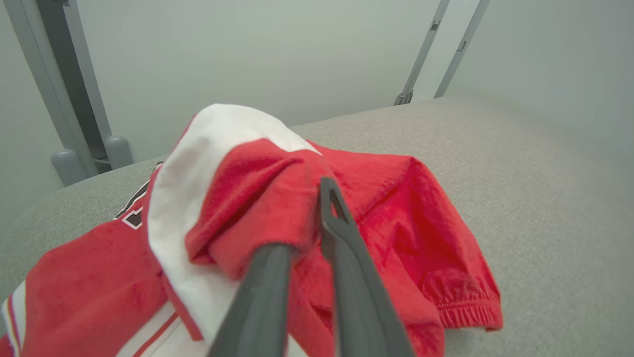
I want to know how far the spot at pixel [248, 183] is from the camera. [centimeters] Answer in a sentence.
The camera is separated from the spot at pixel [248, 183] by 8.8 centimeters.
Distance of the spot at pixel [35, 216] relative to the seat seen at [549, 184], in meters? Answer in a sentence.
The seat seen at [549, 184] and the spot at pixel [35, 216] sit about 0.642 meters from each other.
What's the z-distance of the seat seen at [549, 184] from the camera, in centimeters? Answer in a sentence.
In this image, the depth of the seat seen at [549, 184] is roughly 38.8 centimeters.
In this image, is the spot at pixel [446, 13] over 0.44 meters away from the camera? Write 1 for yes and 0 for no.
1
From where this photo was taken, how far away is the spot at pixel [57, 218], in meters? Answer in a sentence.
From the viewpoint of this photo, the spot at pixel [57, 218] is 0.223 meters away.
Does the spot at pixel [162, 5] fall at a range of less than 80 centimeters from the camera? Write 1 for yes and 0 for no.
1
